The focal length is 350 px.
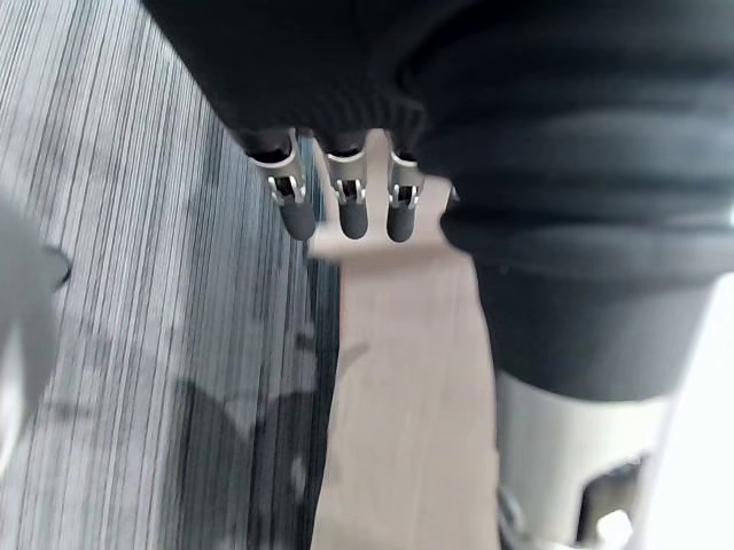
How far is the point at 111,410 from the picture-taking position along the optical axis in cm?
47.3

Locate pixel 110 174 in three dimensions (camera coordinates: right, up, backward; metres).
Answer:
(-0.398, 0.166, -0.521)

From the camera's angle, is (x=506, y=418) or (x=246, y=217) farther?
(x=246, y=217)

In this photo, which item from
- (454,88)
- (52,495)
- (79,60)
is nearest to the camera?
(454,88)

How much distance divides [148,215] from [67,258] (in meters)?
0.117

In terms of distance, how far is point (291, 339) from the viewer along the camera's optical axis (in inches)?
23.99

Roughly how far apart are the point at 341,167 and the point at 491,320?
10.3 centimetres

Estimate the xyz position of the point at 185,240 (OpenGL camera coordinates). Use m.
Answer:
(-0.303, 0.072, -0.552)

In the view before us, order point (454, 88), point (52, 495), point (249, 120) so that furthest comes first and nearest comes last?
point (52, 495) > point (249, 120) > point (454, 88)

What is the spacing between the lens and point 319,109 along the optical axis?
0.236ft

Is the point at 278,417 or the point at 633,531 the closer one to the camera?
the point at 633,531

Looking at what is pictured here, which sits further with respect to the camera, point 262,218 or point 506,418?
point 262,218

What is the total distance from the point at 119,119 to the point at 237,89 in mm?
638

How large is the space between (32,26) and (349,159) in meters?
0.712

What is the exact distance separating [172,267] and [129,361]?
0.146 meters

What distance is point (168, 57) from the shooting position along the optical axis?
59.0 centimetres

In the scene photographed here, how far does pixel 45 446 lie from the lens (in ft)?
1.447

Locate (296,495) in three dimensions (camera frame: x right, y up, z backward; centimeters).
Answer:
(-13.2, -34.8, -57.5)

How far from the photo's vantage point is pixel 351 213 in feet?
0.580

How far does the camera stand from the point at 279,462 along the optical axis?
0.569m

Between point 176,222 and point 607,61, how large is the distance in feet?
2.027

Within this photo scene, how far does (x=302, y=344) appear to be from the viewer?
24.27 inches

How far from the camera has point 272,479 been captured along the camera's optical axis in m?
0.564
